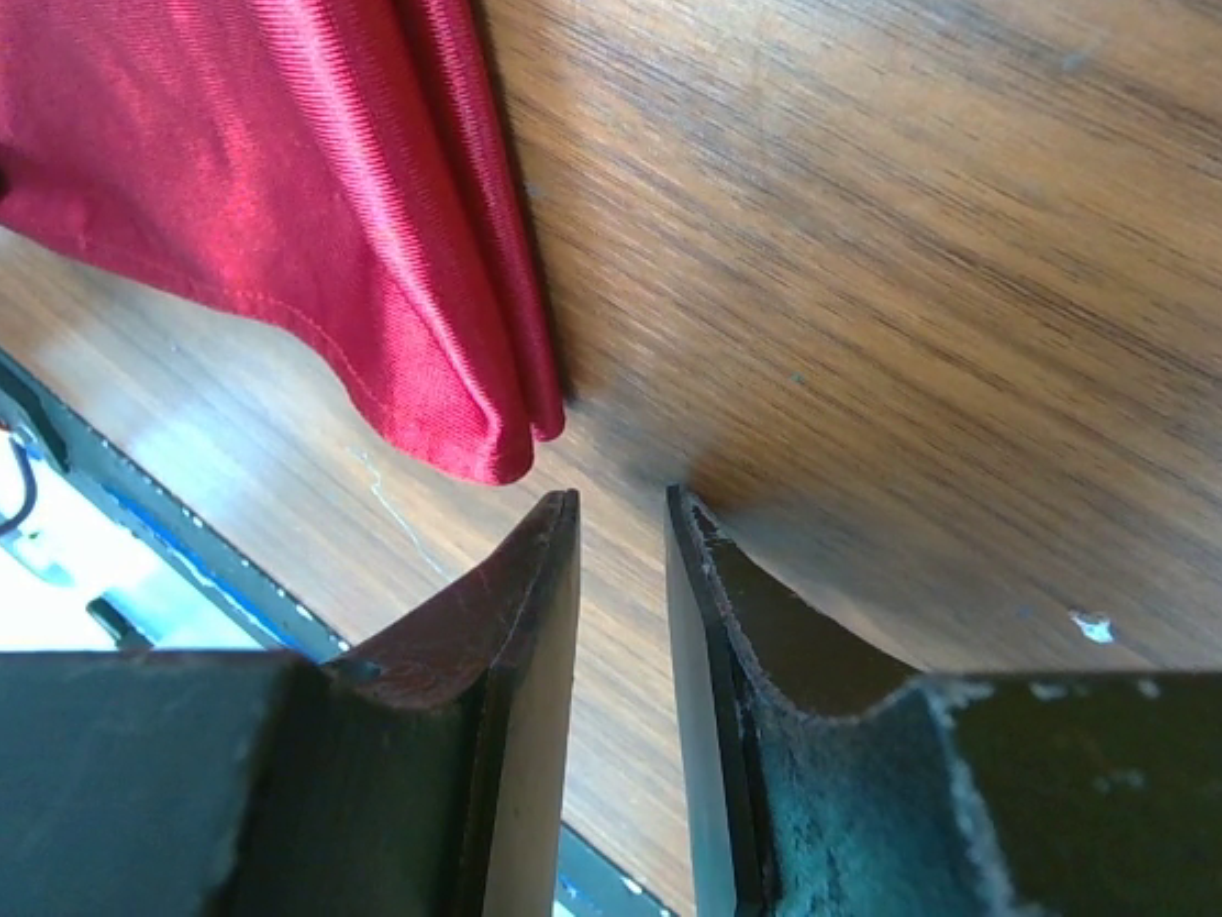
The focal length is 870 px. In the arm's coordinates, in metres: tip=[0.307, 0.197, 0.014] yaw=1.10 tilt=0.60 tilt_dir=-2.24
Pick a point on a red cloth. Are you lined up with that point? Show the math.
Red cloth: at (212, 64)
Going straight down, the gripper lands at: (641, 482)
Gap right in the picture ≈ -0.077 m
Gap up in the picture ≈ 0.061 m
Picture right, in the arm's axes = (cos(yaw), sin(yaw)) = (cos(1.10), sin(1.10)) = (0.454, 0.891)
Picture up, in the arm's axes = (-sin(yaw), cos(yaw)) = (-0.891, 0.454)
Move = gap right × picture right + gap up × picture up = -0.077 × (0.454, 0.891) + 0.061 × (-0.891, 0.454) = (-0.089, -0.041) m
New position = tip + move = (0.307, 0.197) + (-0.089, -0.041) = (0.218, 0.156) m
Length of the move = √((-0.089)² + (-0.041)²) = 0.098 m
Lined up (within 0.02 m)? 0.098 ≥ 0.02, so no
